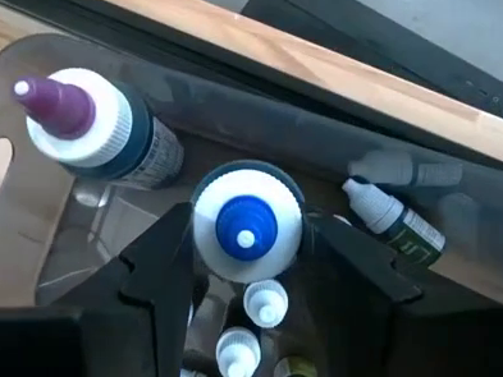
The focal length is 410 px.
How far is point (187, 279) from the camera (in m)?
0.09
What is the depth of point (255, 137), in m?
0.21
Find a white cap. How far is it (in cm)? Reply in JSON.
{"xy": [263, 300], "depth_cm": 15.8}
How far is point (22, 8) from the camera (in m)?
0.22
